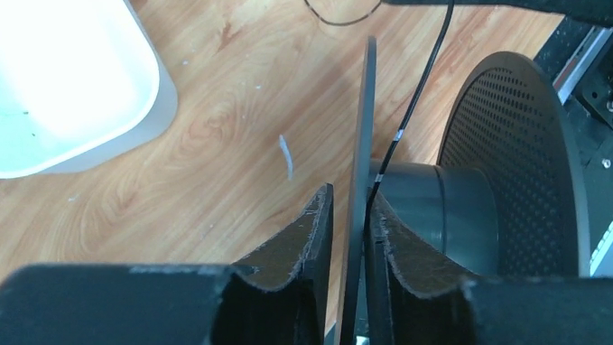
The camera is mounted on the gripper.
<question>Would a small move of the gripper to the camera's right take it farther from the small whitish scrap located at (282,141)?</question>
<answer>Yes</answer>
<question>In a mirror-image copy of the picture, is the dark perforated spool located at (508,137) farther right than the small whitish scrap located at (282,141)?</question>
<answer>No</answer>
<question>If the small whitish scrap located at (282,141) is ranked as less distant from the camera than the dark perforated spool located at (508,137), is that ranking correct or wrong?</question>
<answer>Wrong</answer>
<question>If only the right half of the picture were kept, would the dark perforated spool located at (508,137) be cropped out?</question>
<answer>No</answer>
<question>Would a student be correct in claiming the camera is closer to the dark perforated spool located at (508,137) than to the small whitish scrap located at (282,141)?</question>
<answer>Yes</answer>
